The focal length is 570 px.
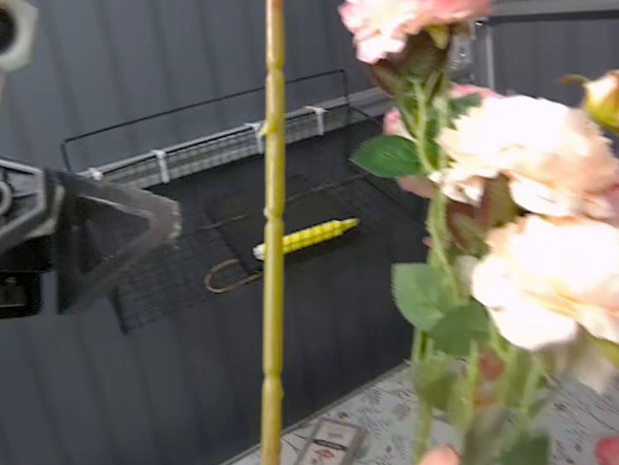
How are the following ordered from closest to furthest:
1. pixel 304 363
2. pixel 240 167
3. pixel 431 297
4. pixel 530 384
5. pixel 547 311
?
pixel 547 311, pixel 530 384, pixel 431 297, pixel 240 167, pixel 304 363

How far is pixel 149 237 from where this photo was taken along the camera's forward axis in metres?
0.253

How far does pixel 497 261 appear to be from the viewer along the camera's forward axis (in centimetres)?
26.0

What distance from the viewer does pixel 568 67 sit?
2.437ft

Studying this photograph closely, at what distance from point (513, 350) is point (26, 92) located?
0.529m

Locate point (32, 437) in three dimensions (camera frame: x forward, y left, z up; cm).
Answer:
(67.2, 33.1, -22.5)

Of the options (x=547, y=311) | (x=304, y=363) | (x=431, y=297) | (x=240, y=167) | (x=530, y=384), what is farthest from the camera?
(x=304, y=363)

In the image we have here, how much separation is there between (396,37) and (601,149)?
0.345ft

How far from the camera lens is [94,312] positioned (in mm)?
671

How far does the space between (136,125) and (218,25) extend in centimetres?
14.8

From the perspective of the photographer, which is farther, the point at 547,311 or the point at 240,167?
the point at 240,167

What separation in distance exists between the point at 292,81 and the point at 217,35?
0.363ft

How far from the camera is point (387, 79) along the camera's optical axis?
302 mm

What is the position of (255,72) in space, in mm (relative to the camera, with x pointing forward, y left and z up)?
(694, 70, 189)

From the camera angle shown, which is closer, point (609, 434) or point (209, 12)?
point (209, 12)

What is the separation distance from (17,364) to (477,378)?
556mm

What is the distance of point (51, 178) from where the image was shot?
0.587 ft

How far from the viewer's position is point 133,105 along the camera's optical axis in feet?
2.061

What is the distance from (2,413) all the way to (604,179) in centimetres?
65.9

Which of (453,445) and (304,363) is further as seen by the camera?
(304,363)

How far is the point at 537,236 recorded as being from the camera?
0.242m

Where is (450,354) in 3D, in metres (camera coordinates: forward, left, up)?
(0.298, -0.070, -0.057)

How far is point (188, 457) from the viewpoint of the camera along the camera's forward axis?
788 millimetres
